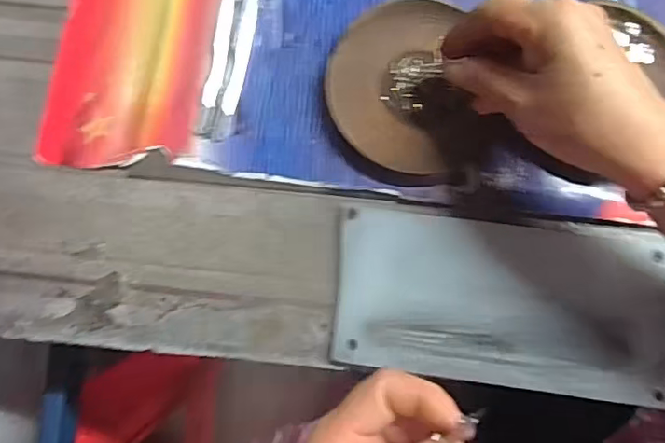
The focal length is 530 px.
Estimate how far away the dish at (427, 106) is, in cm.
35.1
